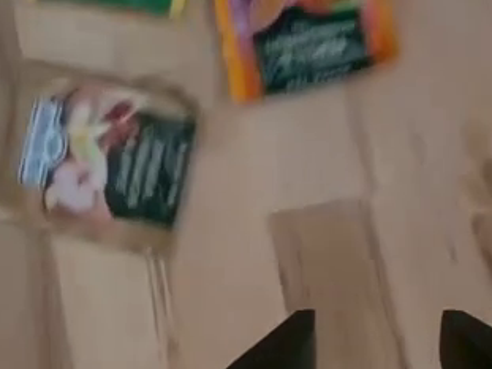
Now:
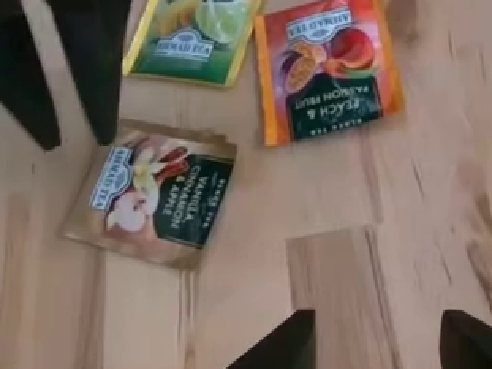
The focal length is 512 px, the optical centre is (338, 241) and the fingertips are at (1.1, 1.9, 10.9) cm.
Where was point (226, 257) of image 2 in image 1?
[199, 238]
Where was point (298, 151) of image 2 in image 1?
[272, 107]
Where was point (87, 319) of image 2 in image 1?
[43, 315]
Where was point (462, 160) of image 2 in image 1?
[466, 118]
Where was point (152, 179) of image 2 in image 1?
[95, 145]
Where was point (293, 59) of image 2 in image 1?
out of view
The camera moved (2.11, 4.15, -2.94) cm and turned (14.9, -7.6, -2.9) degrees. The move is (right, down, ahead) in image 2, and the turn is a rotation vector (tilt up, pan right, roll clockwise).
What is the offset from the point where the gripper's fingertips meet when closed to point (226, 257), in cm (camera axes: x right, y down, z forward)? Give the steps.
Same point in image 1: (199, 238)
Lens distortion: small
With the camera's turn undone = (199, 238) rotated by (-14.9, 7.6, 2.9) degrees = (264, 367)
Shift in y = 367 - 257 = 110 px
Pixels from centre = 367 - 241 = 126 px
Depth = (focal length * move down - pixels from centre * move ahead) / shift = (512 * 4.15 - 126 * (-2.94)) / 110 = (2124.8 - (-370.44)) / 110 = 2495.24 / 110 = 22.7 cm
Right of the camera = (x - centre x) * depth / focal length = (226 - 338) * 22.7 / 512 = -5.0 cm
Down from the camera = (y - centre y) * depth / focal length = (257 - 241) * 22.7 / 512 = 0.7 cm
Offset = (right, down, depth) - fingertips = (-5.0, 0.7, 22.7) - (1.1, 1.9, 10.9) = (-6.1, -1.2, 11.8) cm
If I closed now, would that point be between the fingertips? no
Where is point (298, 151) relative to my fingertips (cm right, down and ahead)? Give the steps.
Same point in image 1: (272, 107)
Lens distortion: small
With the camera's turn undone = (272, 107) rotated by (-14.9, 7.6, 2.9) degrees = (345, 242)
Shift in y = 242 - 151 = 91 px
Pixels from centre = 242 - 241 = 1 px
Depth = (focal length * move down - pixels from centre * move ahead) / shift = (512 * 4.15 - 1 * (-2.94)) / 91 = (2124.8 - (-2.94)) / 91 = 2127.74 / 91 = 23.4 cm
Right of the camera = (x - centre x) * depth / focal length = (298 - 338) * 23.4 / 512 = -1.8 cm
Down from the camera = (y - centre y) * depth / focal length = (151 - 241) * 23.4 / 512 = -4.1 cm
Offset = (right, down, depth) - fingertips = (-1.8, -4.1, 23.4) - (1.1, 1.9, 10.9) = (-2.9, -6.0, 12.5) cm
If I closed now, would that point be between the fingertips? no
